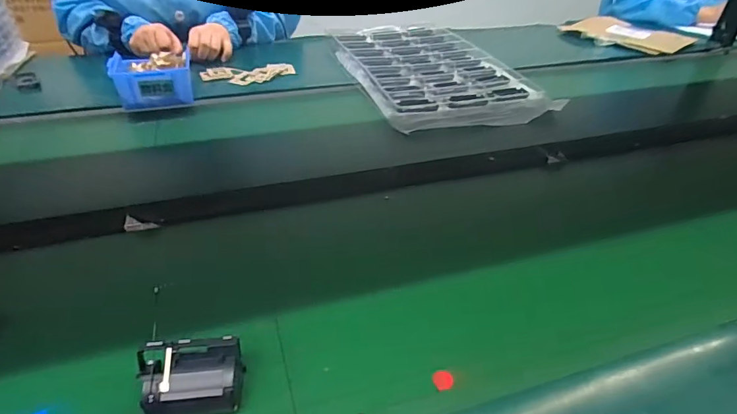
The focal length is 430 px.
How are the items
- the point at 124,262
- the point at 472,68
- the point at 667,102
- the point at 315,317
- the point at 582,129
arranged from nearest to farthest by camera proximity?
the point at 315,317 → the point at 124,262 → the point at 472,68 → the point at 667,102 → the point at 582,129

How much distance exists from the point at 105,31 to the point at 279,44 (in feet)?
1.26

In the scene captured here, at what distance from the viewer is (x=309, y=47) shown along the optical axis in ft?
3.53

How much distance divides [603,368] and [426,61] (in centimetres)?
70.0

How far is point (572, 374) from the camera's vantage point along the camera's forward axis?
1.152 ft

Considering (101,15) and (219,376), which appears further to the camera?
(101,15)

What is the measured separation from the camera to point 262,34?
1.05m

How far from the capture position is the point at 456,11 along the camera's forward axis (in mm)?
2166

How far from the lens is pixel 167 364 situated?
12.02 inches

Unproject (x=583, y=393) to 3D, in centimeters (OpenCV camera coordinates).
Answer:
(16.6, 14.5, 33.4)

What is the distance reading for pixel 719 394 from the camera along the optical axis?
33.5 cm

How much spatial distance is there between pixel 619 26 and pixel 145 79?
45.47 inches

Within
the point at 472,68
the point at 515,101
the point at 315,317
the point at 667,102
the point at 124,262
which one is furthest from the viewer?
the point at 667,102

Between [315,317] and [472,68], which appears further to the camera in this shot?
[472,68]

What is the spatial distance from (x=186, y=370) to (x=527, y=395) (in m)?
0.26

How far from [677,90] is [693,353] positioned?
1116mm

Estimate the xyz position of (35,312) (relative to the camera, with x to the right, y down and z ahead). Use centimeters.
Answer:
(-30.7, 9.8, 39.8)

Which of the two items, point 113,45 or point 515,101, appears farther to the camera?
point 113,45

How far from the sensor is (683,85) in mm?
1179

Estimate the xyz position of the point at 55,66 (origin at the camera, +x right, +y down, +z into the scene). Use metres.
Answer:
(-0.721, -0.324, 0.991)

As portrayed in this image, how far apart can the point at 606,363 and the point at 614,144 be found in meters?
0.46

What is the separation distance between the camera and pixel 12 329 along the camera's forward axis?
380 mm

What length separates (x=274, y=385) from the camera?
34.2 centimetres
